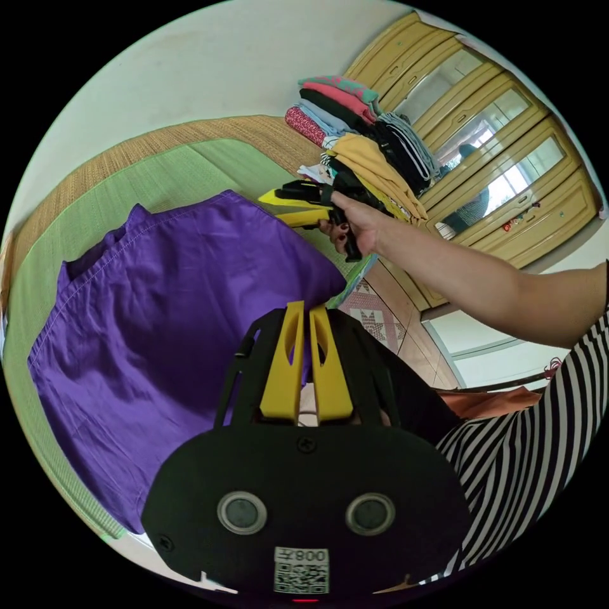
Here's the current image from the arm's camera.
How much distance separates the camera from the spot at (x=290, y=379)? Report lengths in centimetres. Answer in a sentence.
The spot at (x=290, y=379) is at a depth of 7.5 centimetres.
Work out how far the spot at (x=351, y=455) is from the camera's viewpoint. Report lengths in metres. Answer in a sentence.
From where the picture was taken, the spot at (x=351, y=455) is about 0.043 metres away.
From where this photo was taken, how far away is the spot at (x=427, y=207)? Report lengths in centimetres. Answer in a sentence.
Measured from the camera, the spot at (x=427, y=207) is 120.0 centimetres away.
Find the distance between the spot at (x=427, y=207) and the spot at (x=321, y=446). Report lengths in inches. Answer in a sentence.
The real-world distance between the spot at (x=427, y=207) and the spot at (x=321, y=446) is approximately 71.9 inches.
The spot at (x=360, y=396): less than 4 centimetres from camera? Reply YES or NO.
NO
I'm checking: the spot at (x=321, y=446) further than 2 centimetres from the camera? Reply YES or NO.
YES
